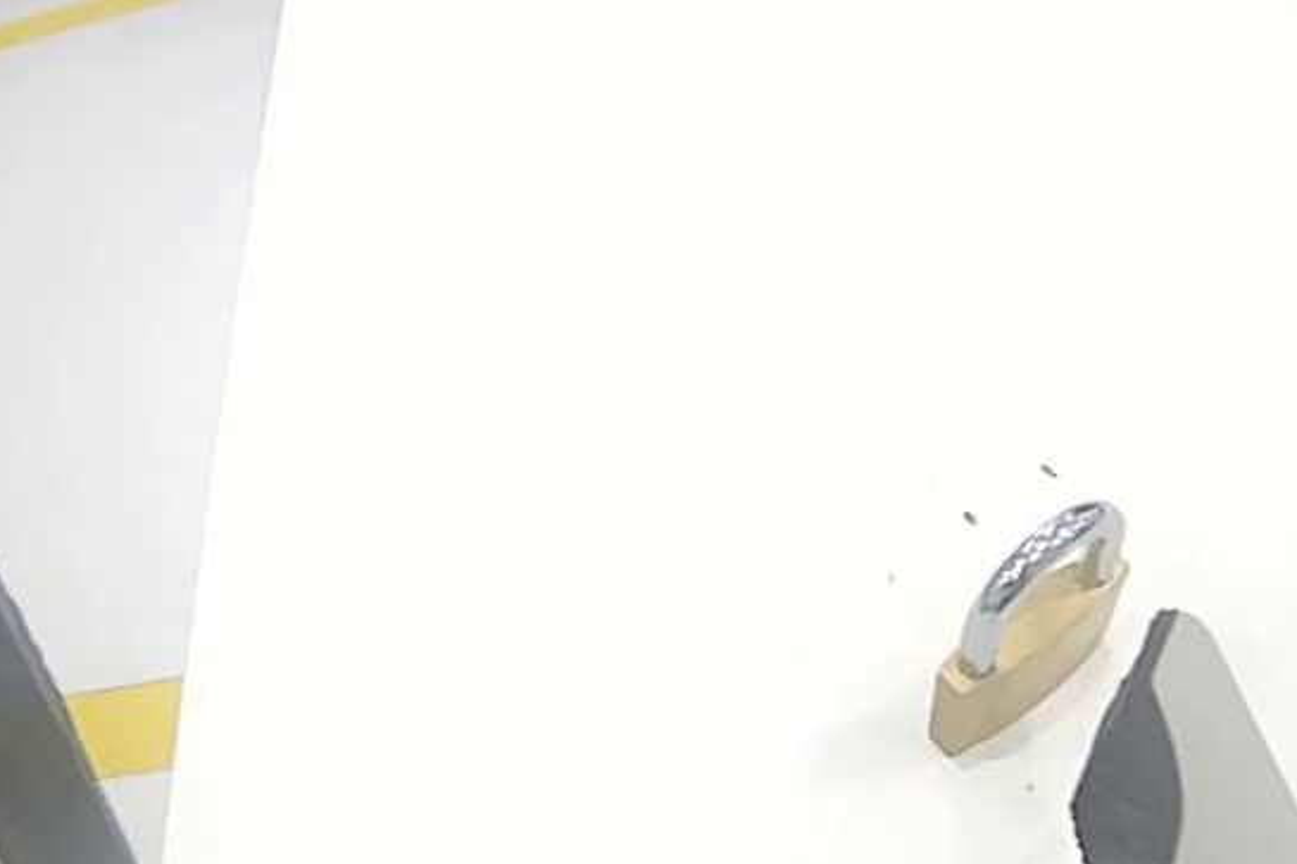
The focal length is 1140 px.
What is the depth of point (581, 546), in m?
0.290
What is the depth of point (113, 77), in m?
1.856
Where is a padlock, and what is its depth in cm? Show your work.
Pixel: (1034, 639)
Opposite edges: (940, 750), (1120, 510)
Span in the image = √((1120 − 940)² + (750 − 510)²) = 300 px
Physical span ≈ 5.9 cm
Distance from the camera = focal length × physical span ÷ span in the image = 1140 × 5.9 ÷ 300 = 22.4 cm
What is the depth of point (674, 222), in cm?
34.4
